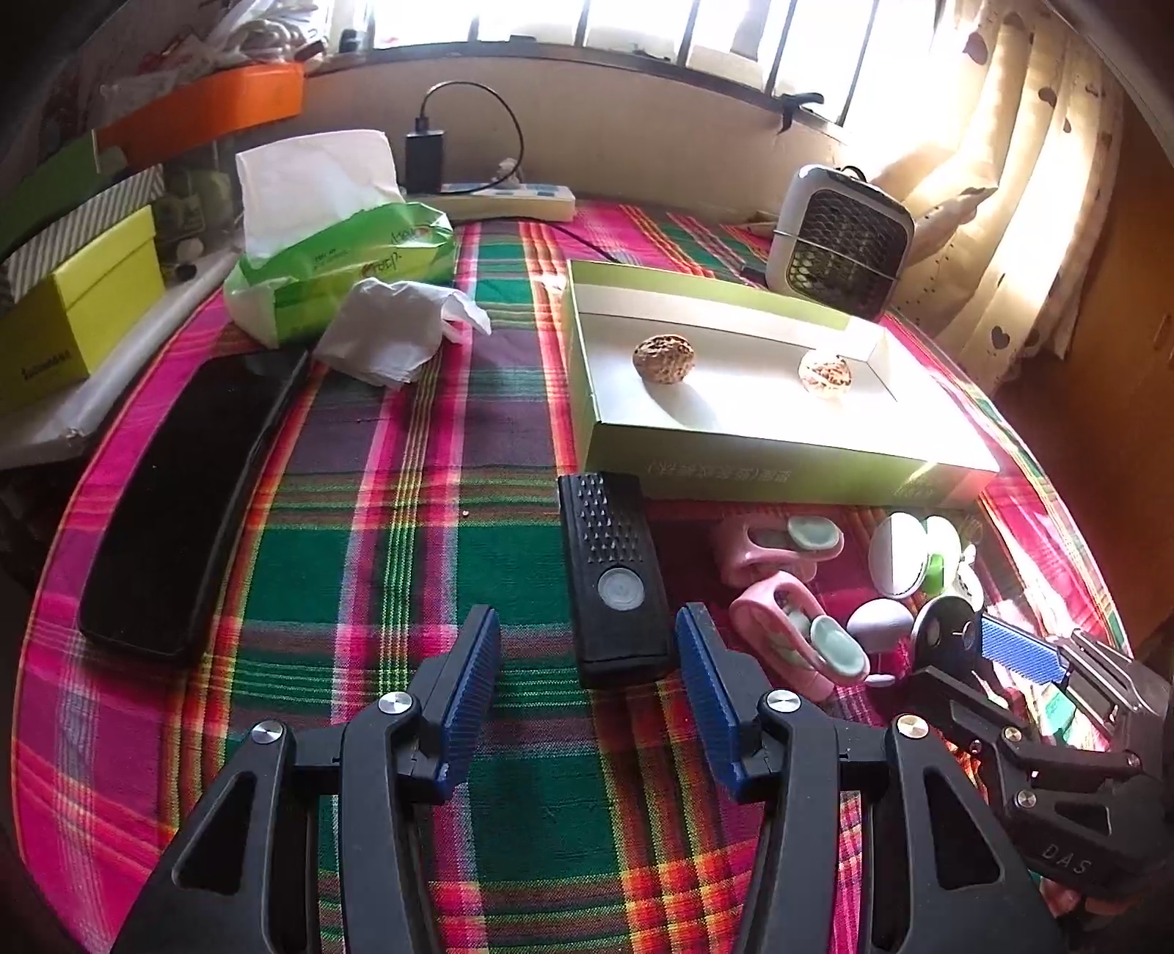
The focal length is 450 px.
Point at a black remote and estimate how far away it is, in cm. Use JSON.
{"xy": [613, 577], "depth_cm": 12.2}
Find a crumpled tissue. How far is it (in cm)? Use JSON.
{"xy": [397, 331], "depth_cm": 18.7}
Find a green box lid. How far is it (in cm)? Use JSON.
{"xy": [771, 463], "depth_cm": 15.5}
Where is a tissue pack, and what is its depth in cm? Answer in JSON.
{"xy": [338, 257], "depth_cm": 20.4}
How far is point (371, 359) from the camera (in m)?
0.189
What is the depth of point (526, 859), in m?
0.088
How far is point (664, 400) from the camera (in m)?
0.208
